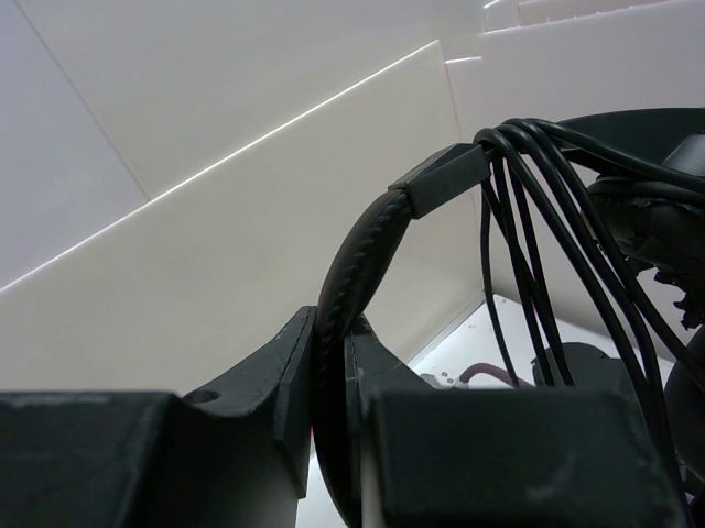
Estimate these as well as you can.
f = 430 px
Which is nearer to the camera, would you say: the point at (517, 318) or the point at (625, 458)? point at (625, 458)
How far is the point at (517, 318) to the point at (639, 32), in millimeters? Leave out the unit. 564
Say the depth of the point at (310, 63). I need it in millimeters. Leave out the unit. 614
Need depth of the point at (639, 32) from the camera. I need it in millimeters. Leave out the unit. 518
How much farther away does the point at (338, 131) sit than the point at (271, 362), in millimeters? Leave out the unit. 568
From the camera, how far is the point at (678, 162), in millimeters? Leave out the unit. 119
